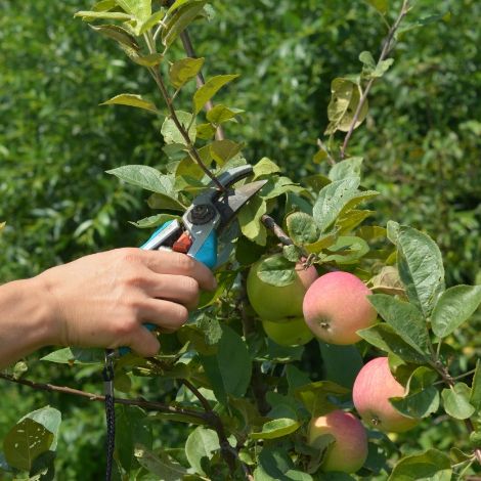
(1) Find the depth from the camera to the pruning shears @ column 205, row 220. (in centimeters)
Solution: approximately 123.4 cm
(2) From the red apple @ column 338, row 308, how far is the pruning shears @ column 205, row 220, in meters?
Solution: approximately 0.149 m
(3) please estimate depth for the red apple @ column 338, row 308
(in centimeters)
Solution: approximately 117.9 cm
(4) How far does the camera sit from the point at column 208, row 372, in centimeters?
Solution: approximately 130.7 cm
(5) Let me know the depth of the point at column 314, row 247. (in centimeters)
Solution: approximately 120.7 cm
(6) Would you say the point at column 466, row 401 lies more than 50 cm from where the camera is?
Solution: yes
